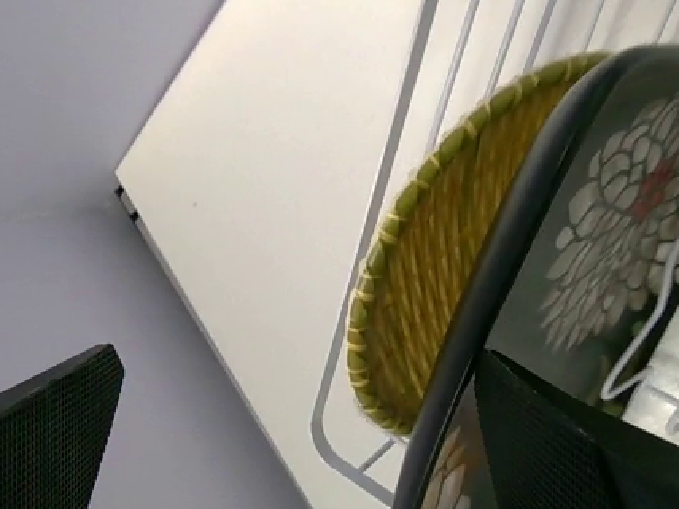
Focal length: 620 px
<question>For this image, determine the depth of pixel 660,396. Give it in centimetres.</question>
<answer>About 32.8 cm from the camera.</answer>
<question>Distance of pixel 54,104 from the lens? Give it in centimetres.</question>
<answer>I'd say 44.4 cm.</answer>
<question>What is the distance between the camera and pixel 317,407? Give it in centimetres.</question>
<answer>Its depth is about 48.0 cm.</answer>
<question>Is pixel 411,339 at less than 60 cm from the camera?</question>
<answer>yep</answer>
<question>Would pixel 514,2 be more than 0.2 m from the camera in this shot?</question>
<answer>yep</answer>
